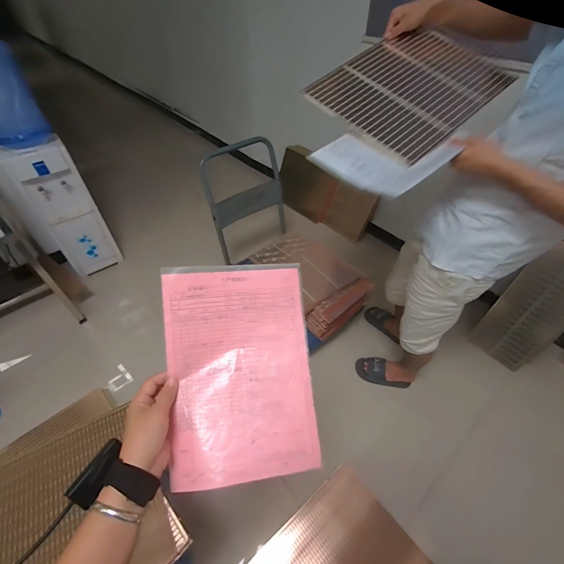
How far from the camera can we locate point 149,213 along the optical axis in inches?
83.84

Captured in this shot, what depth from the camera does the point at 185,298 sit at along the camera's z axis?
0.45 m

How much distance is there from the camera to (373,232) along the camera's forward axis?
2141mm

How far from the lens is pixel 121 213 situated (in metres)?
2.17

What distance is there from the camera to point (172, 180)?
2.25m

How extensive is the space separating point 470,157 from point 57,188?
1.85 m

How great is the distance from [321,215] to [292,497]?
1871 mm

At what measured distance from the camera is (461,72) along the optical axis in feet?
2.41

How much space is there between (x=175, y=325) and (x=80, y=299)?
165.7cm

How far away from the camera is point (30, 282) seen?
1.93 m

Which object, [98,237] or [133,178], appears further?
[133,178]

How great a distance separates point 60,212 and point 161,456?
5.749ft

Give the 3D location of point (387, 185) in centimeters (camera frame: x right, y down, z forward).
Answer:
(19.4, -17.6, 55.1)

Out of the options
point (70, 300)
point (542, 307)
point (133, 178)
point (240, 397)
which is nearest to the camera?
point (240, 397)

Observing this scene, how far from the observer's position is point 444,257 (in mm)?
772

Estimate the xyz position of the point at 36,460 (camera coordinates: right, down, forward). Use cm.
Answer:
(-67.9, 49.5, 82.9)

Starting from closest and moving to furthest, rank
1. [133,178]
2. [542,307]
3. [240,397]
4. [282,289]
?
[240,397], [282,289], [542,307], [133,178]

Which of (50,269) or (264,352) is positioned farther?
(50,269)

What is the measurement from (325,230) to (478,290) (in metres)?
1.70

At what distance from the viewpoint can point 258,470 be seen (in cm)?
40.8

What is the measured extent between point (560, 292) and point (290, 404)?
1464mm

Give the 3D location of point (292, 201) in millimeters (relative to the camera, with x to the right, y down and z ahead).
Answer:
(83, -654, 2457)

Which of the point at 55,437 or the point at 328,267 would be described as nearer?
the point at 55,437
